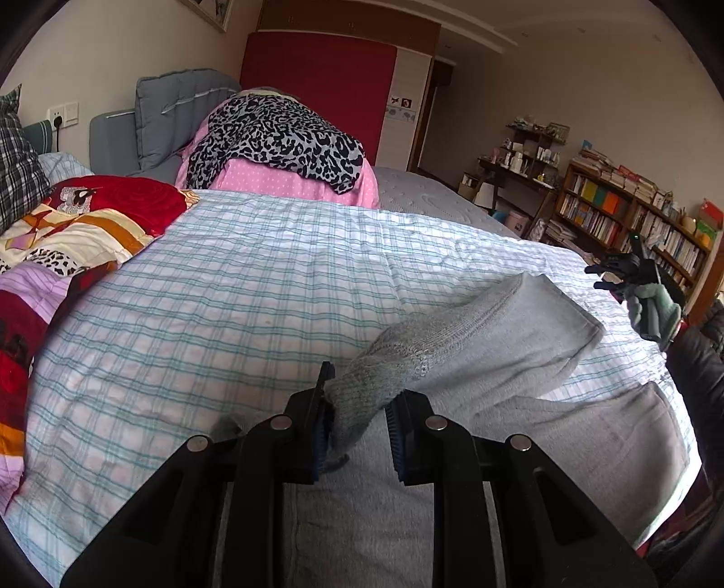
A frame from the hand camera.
For this image, determine the depth of the spot at pixel [192, 127]. [centimetres] Roughly is fine. Answer: 107
How far from the spot at pixel [192, 127] is the spot at pixel [465, 126]? [centimetres] Roughly is fine. Answer: 409
The spot at pixel [465, 126] is how far from the camera? [centimetres] Roughly is fine. Answer: 361
Find the depth of the spot at pixel [234, 177]. [centimetres] Roughly is fine. Answer: 80
Which one is more in the foreground, the spot at pixel [312, 211] or the spot at pixel [594, 280]? Answer: spot at pixel [312, 211]
